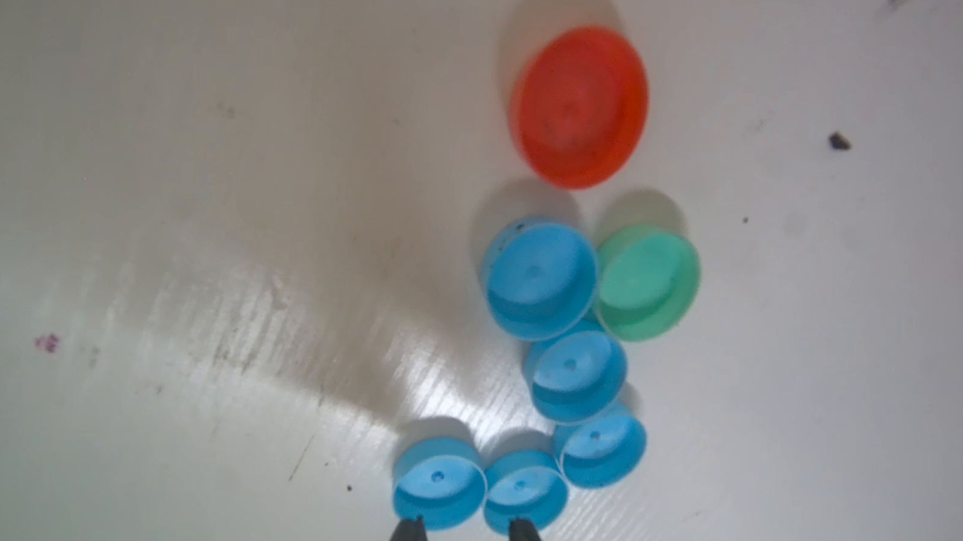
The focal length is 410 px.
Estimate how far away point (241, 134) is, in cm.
7.5
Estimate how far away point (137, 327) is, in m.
0.086
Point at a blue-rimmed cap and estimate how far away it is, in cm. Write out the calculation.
Pixel: (526, 485)
Opposite edges: (486, 497), (566, 484)
Apparent span = √((566 - 486)² + (497 - 484)²) = 81 px
True span ≈ 2.4 cm
Distance from the camera = focal length × true span / apparent span = 410 × 2.4 / 81 = 12.1 cm
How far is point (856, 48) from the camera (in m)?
0.089
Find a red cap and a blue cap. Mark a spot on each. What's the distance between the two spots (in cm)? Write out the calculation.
Red cap: pixel (579, 104), depth ≈ 8.1 cm
Blue cap: pixel (538, 270), depth ≈ 9.4 cm
Difference across the image ≈ 3.1 cm
Depth difference = 9.4 - 8.1 = 1.3 cm
Total distance = √(difference across the image² + depth difference²) = √(3.1² + 1.3²) = 3.4 cm
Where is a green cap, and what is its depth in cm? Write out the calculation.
Pixel: (647, 260)
Opposite edges: (645, 339), (651, 225)
Apparent span = √((651 - 645)² + (339 - 225)²) = 114 px
True span ≈ 2.8 cm
Distance from the camera = focal length × true span / apparent span = 410 × 2.8 / 114 = 10.1 cm
